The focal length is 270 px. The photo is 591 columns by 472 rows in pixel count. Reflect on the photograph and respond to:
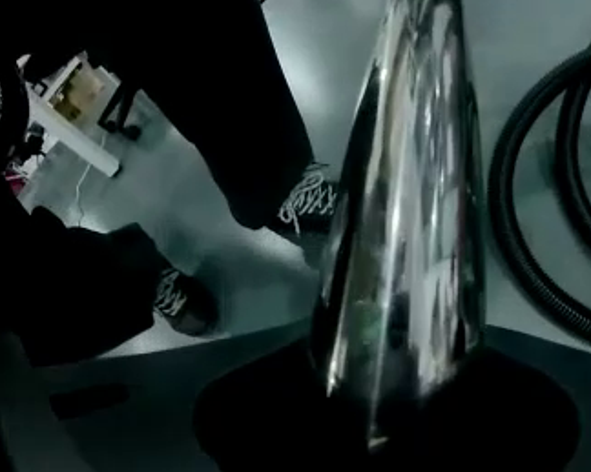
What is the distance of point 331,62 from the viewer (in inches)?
27.95

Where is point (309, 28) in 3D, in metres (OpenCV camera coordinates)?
(0.003, -0.768, 0.873)

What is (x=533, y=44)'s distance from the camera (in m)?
0.39

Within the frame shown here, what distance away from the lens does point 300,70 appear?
0.77 m

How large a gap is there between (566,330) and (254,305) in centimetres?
51.0

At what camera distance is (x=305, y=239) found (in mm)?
530

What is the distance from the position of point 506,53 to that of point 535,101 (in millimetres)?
296

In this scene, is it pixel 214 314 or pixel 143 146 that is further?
pixel 143 146

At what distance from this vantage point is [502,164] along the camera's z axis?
1.079ft

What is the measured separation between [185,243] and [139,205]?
1.093 ft

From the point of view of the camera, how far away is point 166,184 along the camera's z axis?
0.86 m

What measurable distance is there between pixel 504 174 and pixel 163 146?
1.07 m

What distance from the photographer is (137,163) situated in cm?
106.0

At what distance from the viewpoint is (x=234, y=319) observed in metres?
0.55

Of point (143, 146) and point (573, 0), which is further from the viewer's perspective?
point (143, 146)

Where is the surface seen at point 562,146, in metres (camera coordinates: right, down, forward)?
(0.398, -0.125, 0.271)

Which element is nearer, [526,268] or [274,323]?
[526,268]

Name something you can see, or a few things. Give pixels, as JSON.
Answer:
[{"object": "chrome wand", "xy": [400, 184]}]
